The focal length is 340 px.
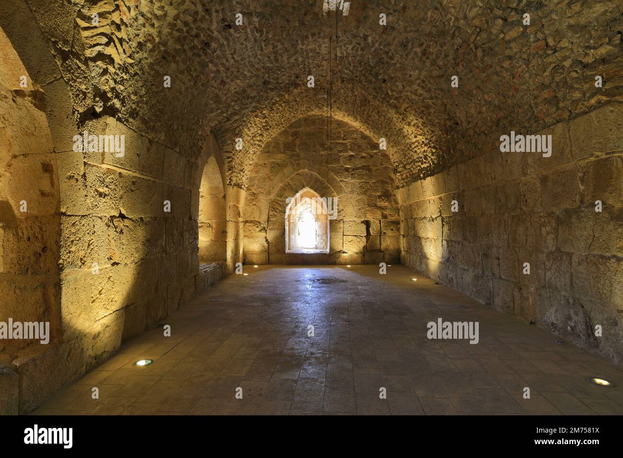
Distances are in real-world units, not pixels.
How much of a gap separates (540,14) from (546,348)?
3106 mm

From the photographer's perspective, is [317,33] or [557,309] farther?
[317,33]

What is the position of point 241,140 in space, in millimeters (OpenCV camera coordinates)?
(-1579, -2000, 7746)

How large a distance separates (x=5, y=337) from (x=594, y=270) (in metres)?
4.93

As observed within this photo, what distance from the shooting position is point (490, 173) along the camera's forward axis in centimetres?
493

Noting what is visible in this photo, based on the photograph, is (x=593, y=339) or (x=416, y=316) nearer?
(x=593, y=339)

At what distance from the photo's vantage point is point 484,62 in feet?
13.2

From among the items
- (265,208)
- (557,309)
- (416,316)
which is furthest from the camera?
(265,208)

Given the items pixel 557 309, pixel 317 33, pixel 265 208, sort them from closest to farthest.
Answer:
pixel 557 309, pixel 317 33, pixel 265 208

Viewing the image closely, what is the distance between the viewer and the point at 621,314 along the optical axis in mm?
2906

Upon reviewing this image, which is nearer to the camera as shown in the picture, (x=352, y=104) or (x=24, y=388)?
(x=24, y=388)

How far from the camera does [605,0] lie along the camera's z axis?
2.73 meters

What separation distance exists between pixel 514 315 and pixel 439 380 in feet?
7.92

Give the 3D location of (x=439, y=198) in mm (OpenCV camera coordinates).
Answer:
(2542, -606, 6855)

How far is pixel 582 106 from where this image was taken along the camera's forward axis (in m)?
3.21

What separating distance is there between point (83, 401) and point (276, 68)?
18.1 feet

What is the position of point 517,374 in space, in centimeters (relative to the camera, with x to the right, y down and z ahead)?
(162, 115, 272)

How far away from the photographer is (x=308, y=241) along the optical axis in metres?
13.5

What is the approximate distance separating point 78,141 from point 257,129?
575 centimetres

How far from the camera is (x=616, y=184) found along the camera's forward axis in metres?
2.97

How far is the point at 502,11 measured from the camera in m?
3.39

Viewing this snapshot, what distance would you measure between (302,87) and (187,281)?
14.8ft

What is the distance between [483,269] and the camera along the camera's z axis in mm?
5191
